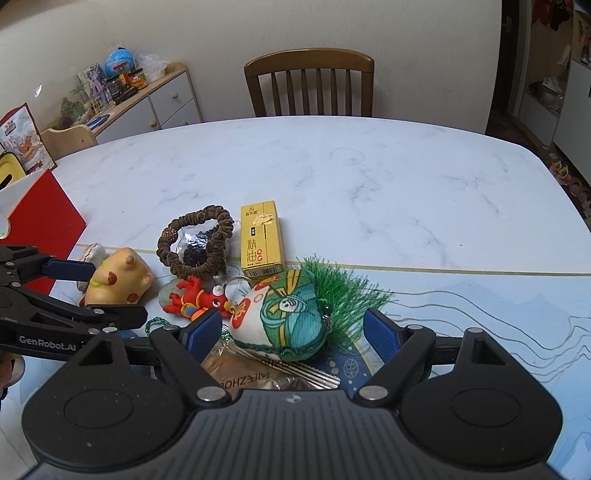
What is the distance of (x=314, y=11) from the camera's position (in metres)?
0.709

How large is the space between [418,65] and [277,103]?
22.29 inches

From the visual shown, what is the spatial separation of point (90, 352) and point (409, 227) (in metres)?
0.255

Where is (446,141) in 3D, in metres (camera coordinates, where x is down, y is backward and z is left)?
(-0.154, -0.340, -0.225)

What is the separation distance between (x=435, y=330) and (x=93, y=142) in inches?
31.91

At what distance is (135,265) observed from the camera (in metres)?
0.203

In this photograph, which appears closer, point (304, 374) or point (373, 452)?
point (373, 452)

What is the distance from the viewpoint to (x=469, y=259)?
212 millimetres

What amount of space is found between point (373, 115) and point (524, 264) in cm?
97.2

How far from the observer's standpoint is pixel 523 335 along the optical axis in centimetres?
15.6

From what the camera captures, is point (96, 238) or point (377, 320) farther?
point (96, 238)

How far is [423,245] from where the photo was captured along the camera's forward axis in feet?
0.751

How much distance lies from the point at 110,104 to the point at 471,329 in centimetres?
112.1

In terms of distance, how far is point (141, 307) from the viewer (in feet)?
0.595

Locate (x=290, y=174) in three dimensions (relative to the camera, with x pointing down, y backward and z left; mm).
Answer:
(-85, -319, 3)

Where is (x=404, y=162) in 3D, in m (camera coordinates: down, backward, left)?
(-0.104, -0.312, -0.138)

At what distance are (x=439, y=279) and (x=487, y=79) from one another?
108.6 centimetres

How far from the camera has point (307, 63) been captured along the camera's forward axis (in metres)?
0.788

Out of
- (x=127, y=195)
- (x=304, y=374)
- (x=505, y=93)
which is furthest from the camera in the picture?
(x=505, y=93)

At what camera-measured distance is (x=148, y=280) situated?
0.213m

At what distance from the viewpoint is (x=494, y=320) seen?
0.171 meters

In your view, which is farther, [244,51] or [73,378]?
[244,51]

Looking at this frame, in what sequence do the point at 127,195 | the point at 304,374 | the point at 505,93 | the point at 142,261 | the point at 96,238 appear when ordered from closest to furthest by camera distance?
1. the point at 304,374
2. the point at 142,261
3. the point at 96,238
4. the point at 127,195
5. the point at 505,93
